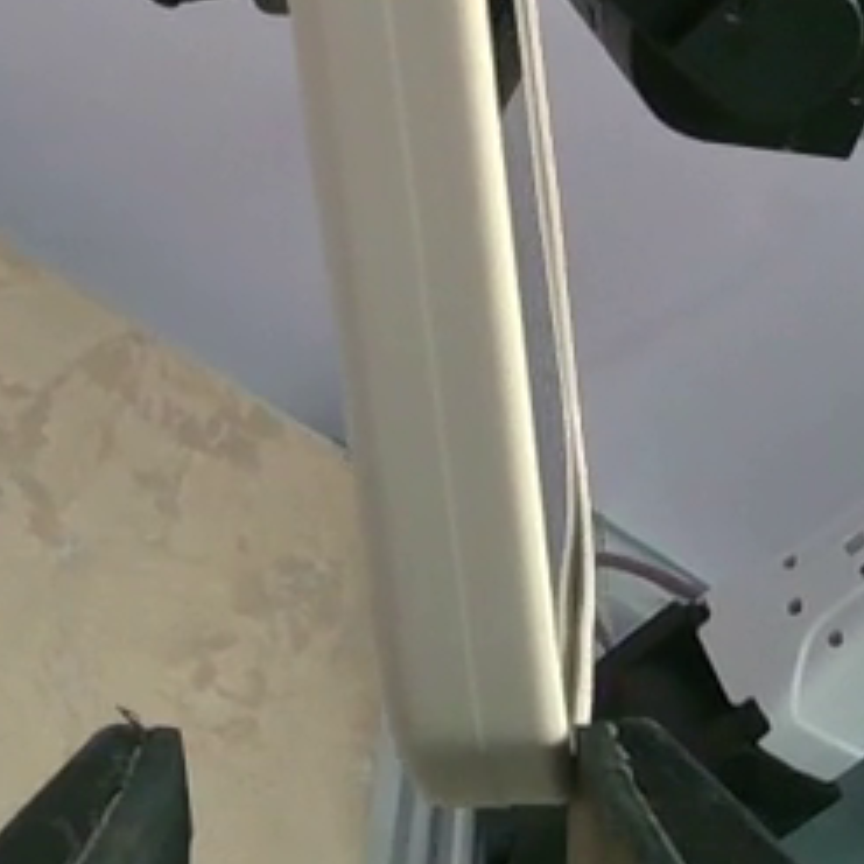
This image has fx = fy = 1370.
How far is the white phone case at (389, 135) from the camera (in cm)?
8.0
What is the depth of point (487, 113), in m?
0.081
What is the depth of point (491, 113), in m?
0.081
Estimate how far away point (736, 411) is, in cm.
80.9
